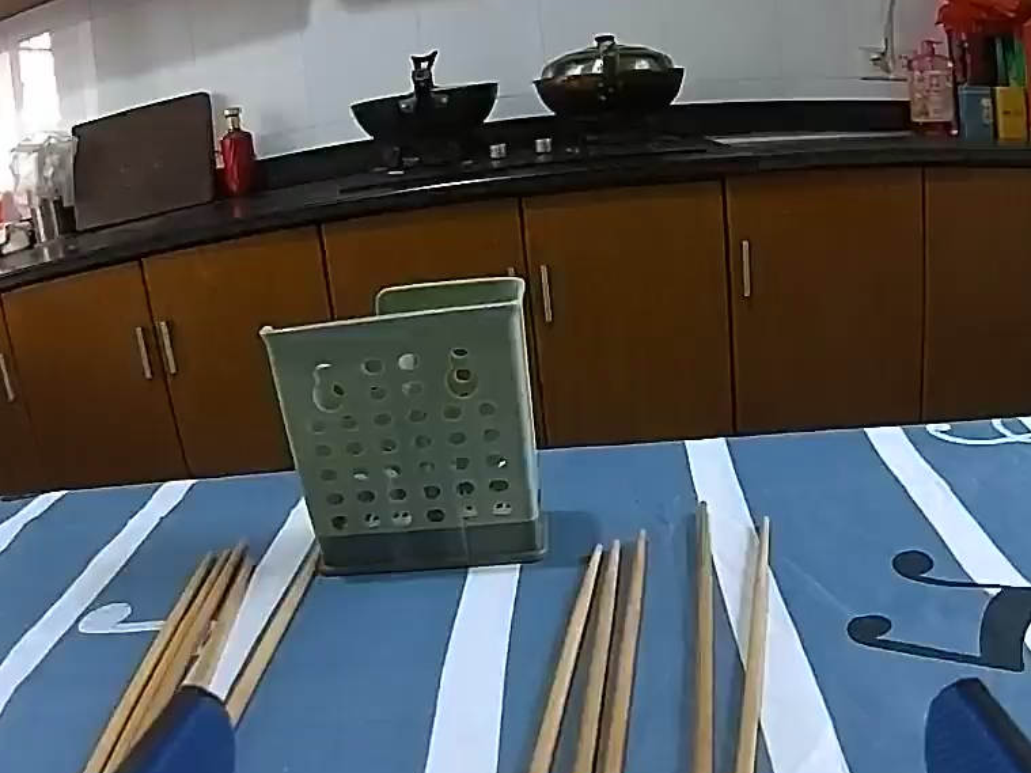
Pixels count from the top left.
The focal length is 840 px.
What depth would a depth sensor at the camera report for the green perforated utensil holder, in m?
0.415 m
Find the true width of the green perforated utensil holder. Measure in m.
0.129 m
What depth would a depth sensor at the camera report for the wooden chopstick at 575,628, in m?
0.378 m
Estimate the distance between the camera and the pot at 605,82. Measure in m.
1.570 m
